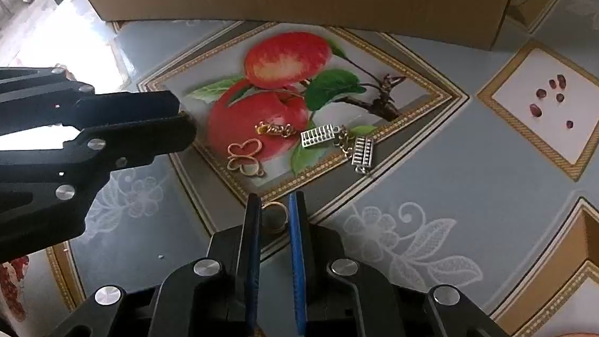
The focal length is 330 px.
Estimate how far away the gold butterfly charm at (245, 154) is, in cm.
15.6
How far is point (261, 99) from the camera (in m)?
0.166
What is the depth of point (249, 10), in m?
0.194
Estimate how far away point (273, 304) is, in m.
0.111
